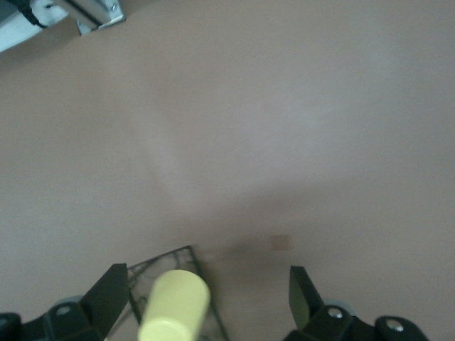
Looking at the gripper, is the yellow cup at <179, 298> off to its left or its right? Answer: Looks like left.
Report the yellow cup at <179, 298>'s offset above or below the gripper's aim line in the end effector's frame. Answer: Move the gripper 78 millimetres down.
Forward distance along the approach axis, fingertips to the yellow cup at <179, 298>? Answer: 98 millimetres or so.
